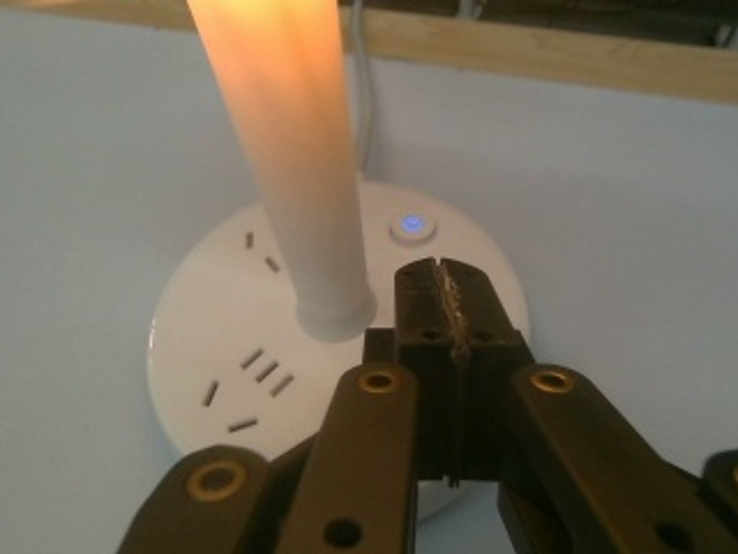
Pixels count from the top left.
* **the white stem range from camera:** 92 mm
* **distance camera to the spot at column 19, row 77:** 300 mm
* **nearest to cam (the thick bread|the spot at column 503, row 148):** not in frame
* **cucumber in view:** no
